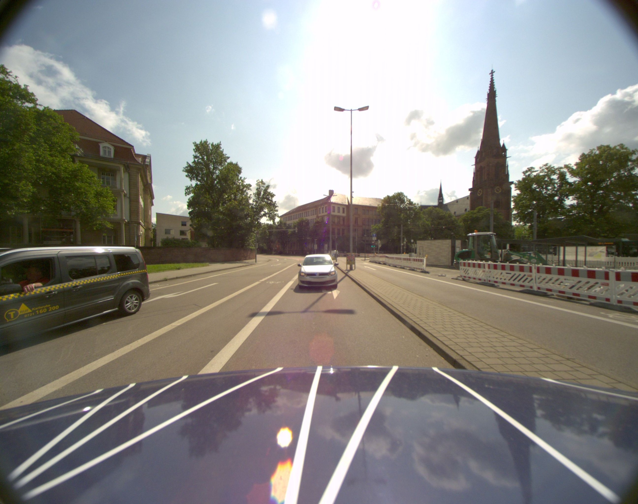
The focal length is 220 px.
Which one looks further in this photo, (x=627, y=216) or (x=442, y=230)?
(x=442, y=230)

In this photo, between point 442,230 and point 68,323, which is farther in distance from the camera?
point 442,230

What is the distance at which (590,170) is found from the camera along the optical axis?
4021cm

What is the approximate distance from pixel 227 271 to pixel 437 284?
1768 centimetres

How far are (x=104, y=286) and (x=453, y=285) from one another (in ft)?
43.1

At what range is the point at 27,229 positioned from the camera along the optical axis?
27.6 meters

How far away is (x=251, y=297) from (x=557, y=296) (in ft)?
35.1

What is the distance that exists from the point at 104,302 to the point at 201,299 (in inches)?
132

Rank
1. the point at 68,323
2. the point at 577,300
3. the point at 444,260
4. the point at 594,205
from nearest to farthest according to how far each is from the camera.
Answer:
the point at 68,323 < the point at 577,300 < the point at 444,260 < the point at 594,205

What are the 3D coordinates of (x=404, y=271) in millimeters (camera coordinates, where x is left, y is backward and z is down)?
(-7221, -19118, 1433)

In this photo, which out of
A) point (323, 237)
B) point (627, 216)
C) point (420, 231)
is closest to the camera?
point (627, 216)

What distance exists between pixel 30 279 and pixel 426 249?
27.5 metres

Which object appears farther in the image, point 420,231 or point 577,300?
point 420,231

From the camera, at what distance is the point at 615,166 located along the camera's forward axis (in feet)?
120

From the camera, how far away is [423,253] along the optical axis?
25.7 meters

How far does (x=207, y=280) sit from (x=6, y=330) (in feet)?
37.0

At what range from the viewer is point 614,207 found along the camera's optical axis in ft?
134

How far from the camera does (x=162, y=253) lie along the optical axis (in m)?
28.1

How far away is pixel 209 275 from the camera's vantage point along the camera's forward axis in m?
17.6

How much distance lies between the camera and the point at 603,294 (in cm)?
779

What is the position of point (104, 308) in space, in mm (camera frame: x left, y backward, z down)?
(4980, -5174, 1238)

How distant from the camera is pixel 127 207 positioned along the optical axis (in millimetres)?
35180

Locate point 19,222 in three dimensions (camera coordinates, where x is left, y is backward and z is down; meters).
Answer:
(37.02, -27.58, -3.88)
